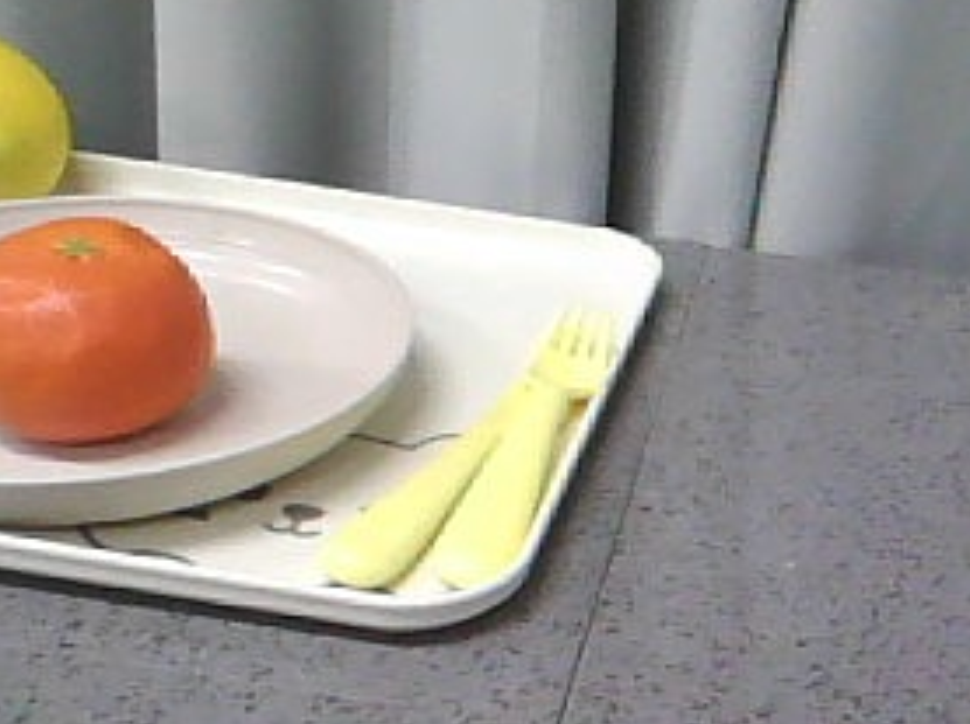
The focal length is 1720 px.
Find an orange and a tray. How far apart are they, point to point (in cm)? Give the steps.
Orange: at (78, 320), depth ≈ 47.3 cm
Tray: at (492, 278), depth ≈ 63.8 cm
Offset in the image plane ≈ 9.5 cm
Depth offset = 63.8 − 47.3 = 16.5 cm
Total distance = √(offset in the image plane² + depth offset²) = √(9.5² + 16.5²) = 19.0 cm
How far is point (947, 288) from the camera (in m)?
0.673
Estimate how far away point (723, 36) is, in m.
0.661
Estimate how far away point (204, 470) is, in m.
0.462
